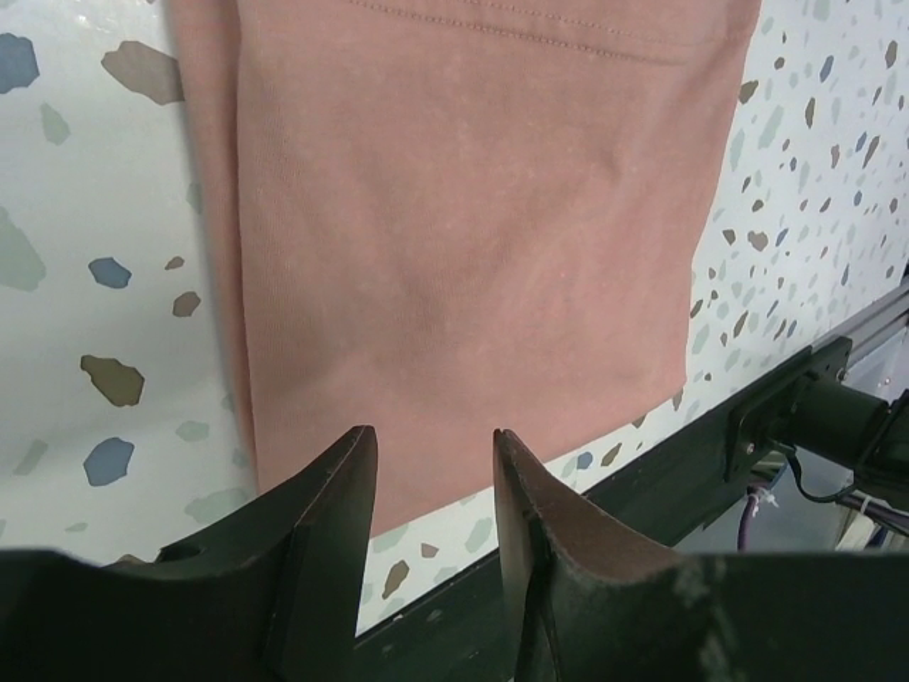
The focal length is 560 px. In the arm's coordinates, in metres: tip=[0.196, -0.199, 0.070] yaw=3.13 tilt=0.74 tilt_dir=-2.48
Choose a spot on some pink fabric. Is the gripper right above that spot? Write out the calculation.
Pink fabric: pixel (459, 191)
Spot straight below the gripper: (346, 366)
Gap right in the picture ≈ 0.045 m
Gap up in the picture ≈ 0.055 m
Picture right, in the arm's axes = (cos(yaw), sin(yaw)) = (cos(3.13), sin(3.13)) = (-1.000, 0.012)
Picture up, in the arm's axes = (-sin(yaw), cos(yaw)) = (-0.012, -1.000)
Move = gap right * picture right + gap up * picture up = 0.045 * (-1.000, 0.012) + 0.055 * (-0.012, -1.000) = (-0.046, -0.054) m
Goal = tip + move = (0.196, -0.199) + (-0.046, -0.054) = (0.150, -0.253) m
Length of the move = sqrt((-0.046)^2 + (-0.054)^2) = 0.071 m
Lined up (within 0.02 m)? 0.071 >= 0.02, so no
